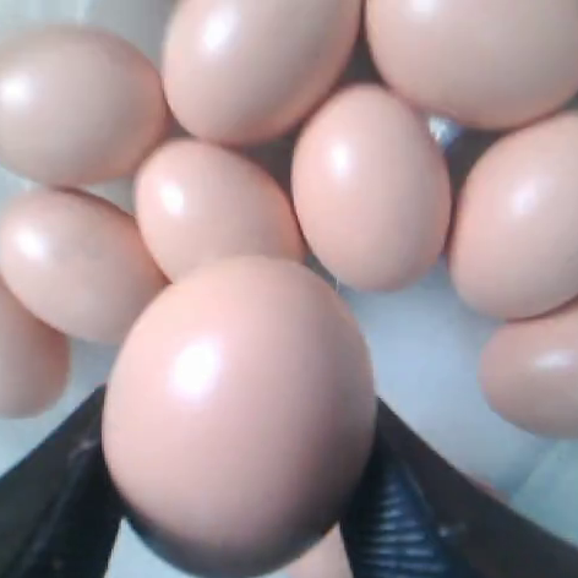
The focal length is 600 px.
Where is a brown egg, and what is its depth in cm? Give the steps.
Position in the image: (239, 423)
Endpoints: (172, 286), (311, 543)
Apparent size = √((311 − 172)² + (543 − 286)²) = 292 px
Real size ≈ 4.4 cm
Depth = focal length × real size / apparent size = 600 × 4.4 / 292 = 9.0 cm
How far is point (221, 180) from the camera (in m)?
0.153
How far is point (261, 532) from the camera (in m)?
0.084
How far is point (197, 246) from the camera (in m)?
0.154
